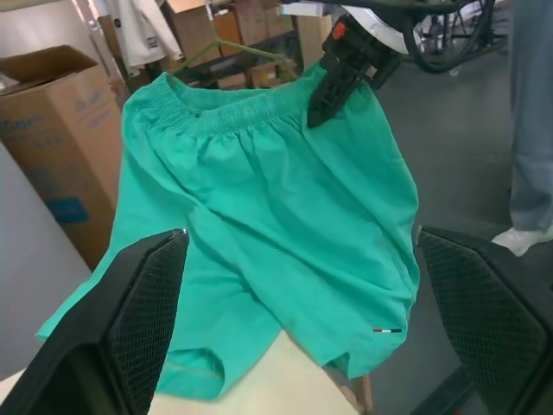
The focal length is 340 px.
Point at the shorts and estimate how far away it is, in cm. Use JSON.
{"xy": [276, 217], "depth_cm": 37.8}
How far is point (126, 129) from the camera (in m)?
0.379
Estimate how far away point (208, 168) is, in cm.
37.6
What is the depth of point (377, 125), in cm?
33.3
